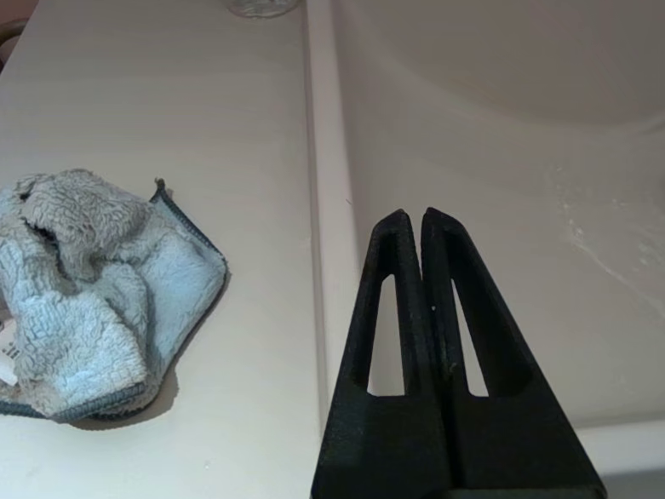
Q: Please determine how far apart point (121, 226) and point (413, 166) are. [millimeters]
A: Best guess: 197 mm.
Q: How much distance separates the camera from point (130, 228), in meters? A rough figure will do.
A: 0.28 m, roughly.
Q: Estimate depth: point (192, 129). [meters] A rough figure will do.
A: Looks like 0.38 m.
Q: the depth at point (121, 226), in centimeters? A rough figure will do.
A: Looks like 27 cm.
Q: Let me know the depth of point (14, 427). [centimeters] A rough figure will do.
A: It's roughly 25 cm from the lens.
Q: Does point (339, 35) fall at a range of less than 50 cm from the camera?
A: Yes.
